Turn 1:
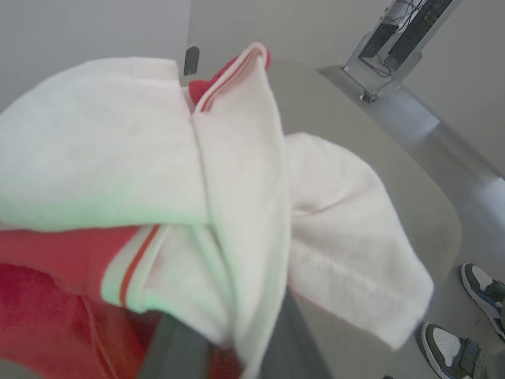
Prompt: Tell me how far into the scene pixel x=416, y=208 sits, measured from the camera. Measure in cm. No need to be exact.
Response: Its depth is about 43 cm.

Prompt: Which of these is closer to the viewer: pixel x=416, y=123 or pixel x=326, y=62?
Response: Should be pixel x=326, y=62.

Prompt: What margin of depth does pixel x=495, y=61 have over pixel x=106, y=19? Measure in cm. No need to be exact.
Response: 60 cm more distance.

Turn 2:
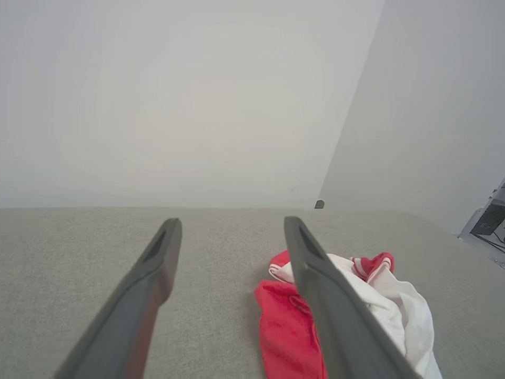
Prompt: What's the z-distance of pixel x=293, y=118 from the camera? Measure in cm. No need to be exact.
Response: 68 cm.

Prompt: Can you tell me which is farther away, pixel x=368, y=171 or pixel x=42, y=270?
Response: It would be pixel x=368, y=171.

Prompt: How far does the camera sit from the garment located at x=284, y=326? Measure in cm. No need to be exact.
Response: 24 cm, roughly.

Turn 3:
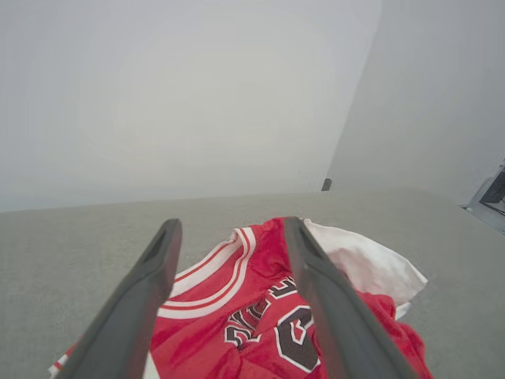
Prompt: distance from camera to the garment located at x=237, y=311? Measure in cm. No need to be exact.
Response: Estimated at 26 cm.

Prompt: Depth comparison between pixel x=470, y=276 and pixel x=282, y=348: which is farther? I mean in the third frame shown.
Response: Pixel x=470, y=276 is deeper.

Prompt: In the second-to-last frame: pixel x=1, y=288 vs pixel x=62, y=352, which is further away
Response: Pixel x=1, y=288 is deeper.

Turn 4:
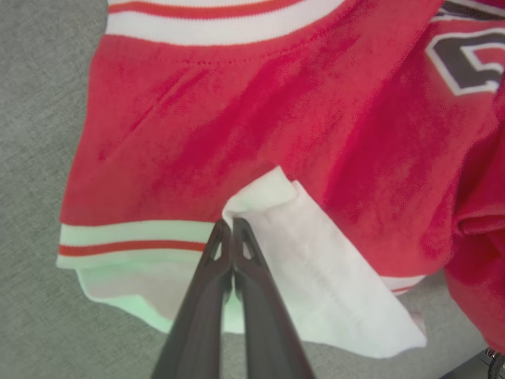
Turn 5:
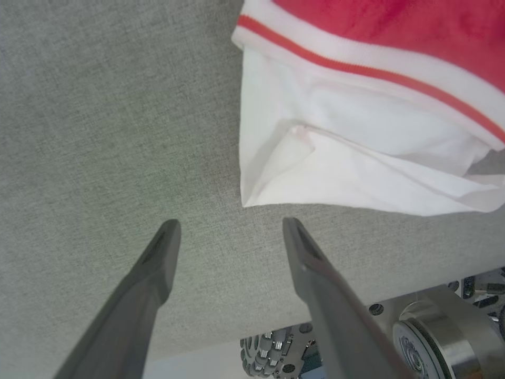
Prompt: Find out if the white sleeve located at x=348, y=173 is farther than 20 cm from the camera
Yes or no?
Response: no

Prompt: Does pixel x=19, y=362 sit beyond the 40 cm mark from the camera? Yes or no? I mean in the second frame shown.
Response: no

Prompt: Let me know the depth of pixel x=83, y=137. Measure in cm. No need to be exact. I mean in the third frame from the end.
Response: It's 51 cm away.

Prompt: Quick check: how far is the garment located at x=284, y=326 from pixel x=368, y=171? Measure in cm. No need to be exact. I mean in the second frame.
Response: Somewhere around 77 cm.

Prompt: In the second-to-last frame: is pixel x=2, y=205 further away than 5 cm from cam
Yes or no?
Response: yes

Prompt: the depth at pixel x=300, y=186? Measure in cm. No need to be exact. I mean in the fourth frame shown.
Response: 11 cm from the camera.

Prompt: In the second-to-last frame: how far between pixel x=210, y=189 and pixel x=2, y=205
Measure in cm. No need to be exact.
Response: My estimate is 9 cm.

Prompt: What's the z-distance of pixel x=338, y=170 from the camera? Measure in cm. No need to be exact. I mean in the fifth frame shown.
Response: Approximately 13 cm.

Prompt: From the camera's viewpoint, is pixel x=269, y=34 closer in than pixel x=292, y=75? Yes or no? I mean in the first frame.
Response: no

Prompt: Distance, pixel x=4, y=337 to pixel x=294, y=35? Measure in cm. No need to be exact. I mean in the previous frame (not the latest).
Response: That's roughly 20 cm.

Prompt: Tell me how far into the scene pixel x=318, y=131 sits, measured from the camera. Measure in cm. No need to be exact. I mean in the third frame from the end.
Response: Roughly 72 cm from the viewpoint.

